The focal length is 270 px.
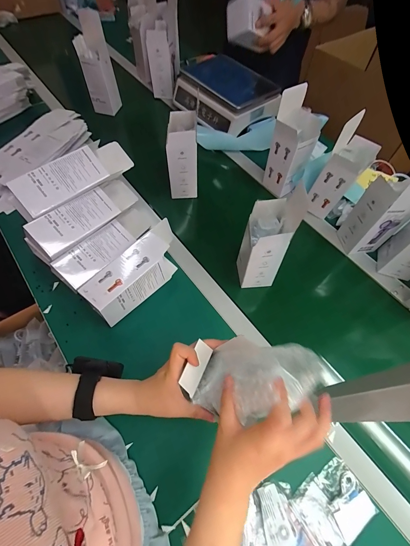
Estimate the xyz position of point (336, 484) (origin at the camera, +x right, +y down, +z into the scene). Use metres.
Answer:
(0.211, 0.339, 0.426)

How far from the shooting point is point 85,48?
2.525 ft

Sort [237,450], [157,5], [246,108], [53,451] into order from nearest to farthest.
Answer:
[237,450] < [53,451] < [246,108] < [157,5]

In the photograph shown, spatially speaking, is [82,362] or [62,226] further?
[62,226]

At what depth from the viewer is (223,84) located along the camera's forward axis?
75.6 cm

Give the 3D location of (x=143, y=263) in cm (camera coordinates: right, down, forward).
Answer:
(-12.5, -2.0, 54.1)

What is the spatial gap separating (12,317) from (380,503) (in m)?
1.129

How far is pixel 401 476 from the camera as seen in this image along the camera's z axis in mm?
457

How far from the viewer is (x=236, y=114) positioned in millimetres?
773

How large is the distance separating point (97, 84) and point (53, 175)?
0.546 meters

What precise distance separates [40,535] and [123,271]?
15.69 inches

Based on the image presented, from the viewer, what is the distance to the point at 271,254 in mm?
492

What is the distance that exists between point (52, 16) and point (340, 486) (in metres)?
1.932

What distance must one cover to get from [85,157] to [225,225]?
2.256ft

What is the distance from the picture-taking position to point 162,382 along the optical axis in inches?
13.17

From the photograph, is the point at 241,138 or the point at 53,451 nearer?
the point at 53,451

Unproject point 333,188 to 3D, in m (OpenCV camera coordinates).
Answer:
(0.296, -0.195, 0.611)

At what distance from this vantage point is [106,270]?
529 millimetres

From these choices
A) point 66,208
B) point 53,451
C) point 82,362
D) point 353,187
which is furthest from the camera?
point 353,187

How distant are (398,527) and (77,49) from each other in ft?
4.179

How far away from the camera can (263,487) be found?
1.370 ft

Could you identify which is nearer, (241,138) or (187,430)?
(187,430)

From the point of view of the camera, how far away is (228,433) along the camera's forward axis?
26.4 cm
